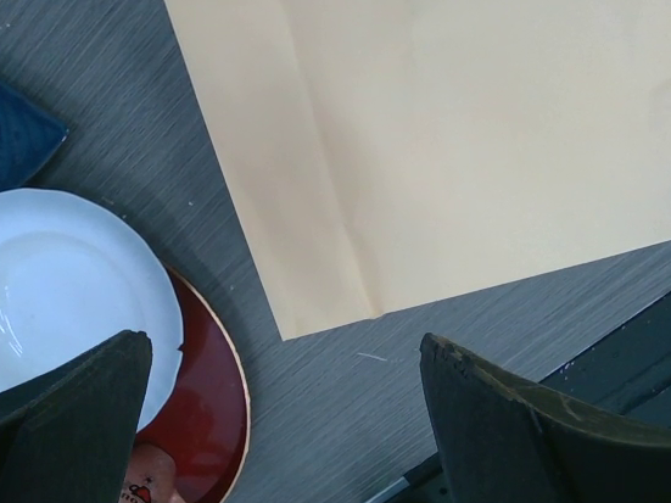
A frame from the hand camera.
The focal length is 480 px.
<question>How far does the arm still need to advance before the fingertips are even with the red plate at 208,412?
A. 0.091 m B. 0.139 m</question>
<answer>A. 0.091 m</answer>
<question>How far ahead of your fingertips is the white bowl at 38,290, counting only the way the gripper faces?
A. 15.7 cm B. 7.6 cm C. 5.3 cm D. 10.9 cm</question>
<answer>A. 15.7 cm</answer>
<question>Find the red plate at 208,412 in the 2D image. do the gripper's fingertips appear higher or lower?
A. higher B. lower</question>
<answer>A. higher</answer>
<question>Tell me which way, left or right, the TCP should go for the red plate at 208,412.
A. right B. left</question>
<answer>B. left</answer>
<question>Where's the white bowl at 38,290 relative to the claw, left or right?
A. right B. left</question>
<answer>B. left</answer>
